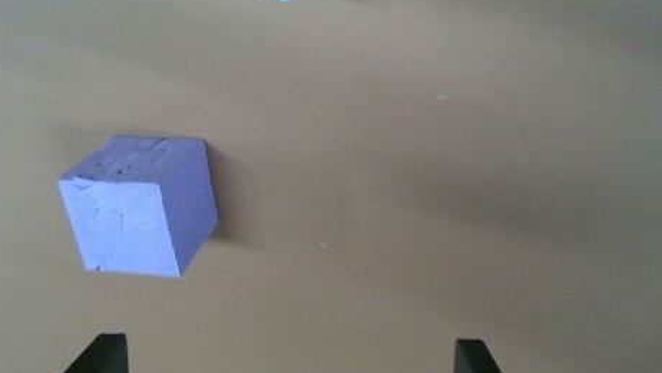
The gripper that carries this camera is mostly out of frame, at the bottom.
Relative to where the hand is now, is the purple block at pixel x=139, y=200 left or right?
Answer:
It's left for the purple block at pixel x=139, y=200.
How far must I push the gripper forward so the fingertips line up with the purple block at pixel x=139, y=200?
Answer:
13.2 centimeters along the approach axis.
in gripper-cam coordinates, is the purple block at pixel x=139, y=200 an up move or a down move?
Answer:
Shift up.
